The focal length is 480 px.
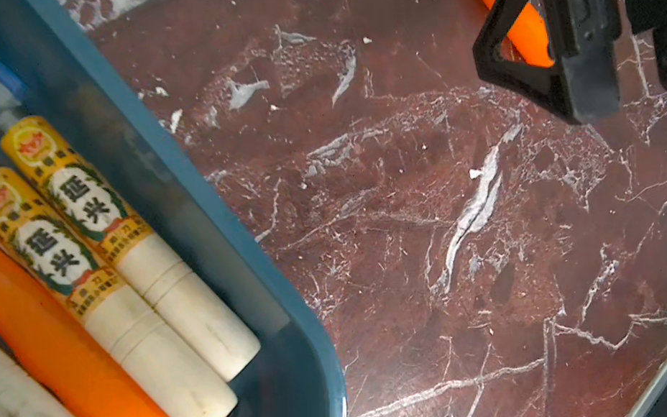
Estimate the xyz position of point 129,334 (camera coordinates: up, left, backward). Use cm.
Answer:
(-4.9, 8.2, -19.5)

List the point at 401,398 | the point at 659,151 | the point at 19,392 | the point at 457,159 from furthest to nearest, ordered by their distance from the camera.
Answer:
the point at 659,151 > the point at 457,159 > the point at 401,398 > the point at 19,392

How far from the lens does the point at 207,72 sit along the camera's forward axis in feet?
0.879

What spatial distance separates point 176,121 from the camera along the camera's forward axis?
25.6 cm

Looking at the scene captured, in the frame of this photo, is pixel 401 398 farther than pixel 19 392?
Yes

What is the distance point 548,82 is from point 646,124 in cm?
26.2

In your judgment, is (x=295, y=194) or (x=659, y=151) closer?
(x=295, y=194)

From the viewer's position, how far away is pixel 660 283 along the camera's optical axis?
354mm

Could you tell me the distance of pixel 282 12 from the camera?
292mm

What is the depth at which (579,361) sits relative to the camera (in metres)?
0.308

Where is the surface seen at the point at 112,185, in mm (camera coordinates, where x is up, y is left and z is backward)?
(7, 95, -222)

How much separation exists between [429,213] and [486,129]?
74 millimetres

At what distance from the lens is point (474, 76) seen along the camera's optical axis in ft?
1.092

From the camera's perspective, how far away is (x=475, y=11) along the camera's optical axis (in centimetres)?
34.7

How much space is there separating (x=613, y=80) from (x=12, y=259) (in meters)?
0.235

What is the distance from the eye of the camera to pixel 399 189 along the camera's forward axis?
0.292 m

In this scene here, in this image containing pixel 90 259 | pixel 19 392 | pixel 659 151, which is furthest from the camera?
pixel 659 151

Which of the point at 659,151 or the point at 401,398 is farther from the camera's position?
the point at 659,151

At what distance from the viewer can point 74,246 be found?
0.200m

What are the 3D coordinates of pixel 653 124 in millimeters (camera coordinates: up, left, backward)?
(63, -263, -392)

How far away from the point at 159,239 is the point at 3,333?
6.7 cm

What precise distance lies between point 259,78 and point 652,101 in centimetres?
32.6

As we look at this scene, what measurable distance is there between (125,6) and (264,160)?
0.093m
